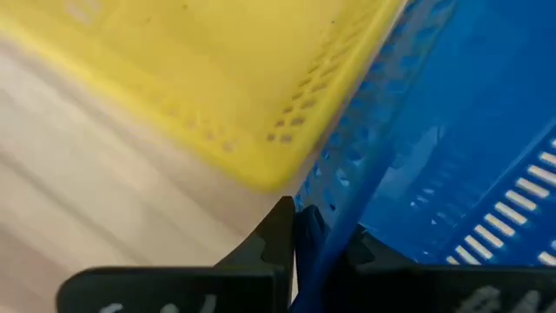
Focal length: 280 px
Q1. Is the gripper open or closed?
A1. Closed or nearly closed

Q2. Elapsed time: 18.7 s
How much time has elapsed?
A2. 18.7 seconds have elapsed.

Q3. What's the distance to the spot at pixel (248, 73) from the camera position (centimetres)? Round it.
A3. The spot at pixel (248, 73) sits about 13 cm away.

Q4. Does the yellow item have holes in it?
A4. Yes, it does

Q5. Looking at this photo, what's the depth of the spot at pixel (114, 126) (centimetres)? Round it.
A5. Somewhere near 13 cm.

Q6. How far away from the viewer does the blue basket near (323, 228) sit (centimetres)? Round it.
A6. The depth is 8 cm.

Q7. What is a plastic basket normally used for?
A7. It is used for holding and carrying things.

